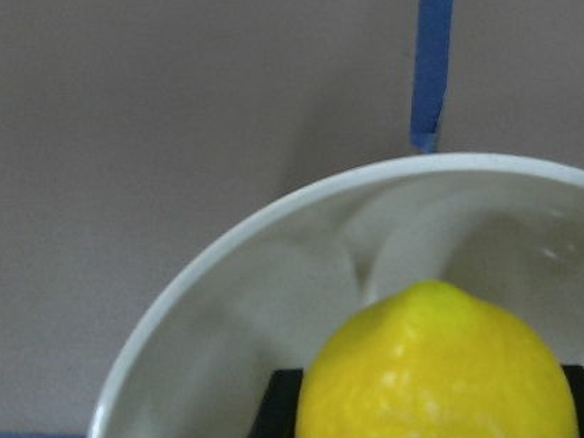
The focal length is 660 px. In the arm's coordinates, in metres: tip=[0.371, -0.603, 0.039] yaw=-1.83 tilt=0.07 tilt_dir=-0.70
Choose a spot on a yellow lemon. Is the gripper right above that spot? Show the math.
Yellow lemon: at (436, 400)
Where the gripper would land: (426, 400)
Gap right in the image ≈ -0.002 m
Gap up in the image ≈ 0.017 m
Image right, in the arm's axes = (cos(yaw), sin(yaw)) = (cos(-1.83), sin(-1.83)) = (-0.256, -0.967)
Image up, in the arm's axes = (-sin(yaw), cos(yaw)) = (0.967, -0.256)
Move = gap right · image right + gap up · image up = -0.002 · (-0.256, -0.967) + 0.017 · (0.967, -0.256) = (0.017, -0.002) m
Target = tip + move = (0.371, -0.603) + (0.017, -0.002) = (0.388, -0.605) m
Distance to move = √(0.017² + (-0.002)²) = 0.017 m
Lined up (within 0.02 m)? 0.017 < 0.02, so yes
